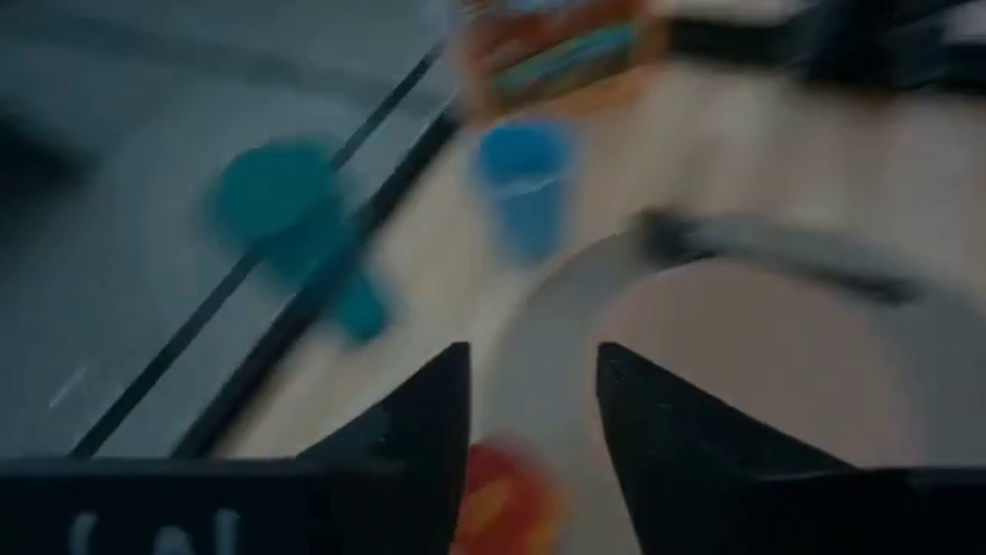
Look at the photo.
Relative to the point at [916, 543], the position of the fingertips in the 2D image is higher.
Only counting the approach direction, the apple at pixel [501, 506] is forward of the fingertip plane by 10 centimeters.
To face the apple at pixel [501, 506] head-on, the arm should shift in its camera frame down.
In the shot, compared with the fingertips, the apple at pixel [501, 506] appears lower.
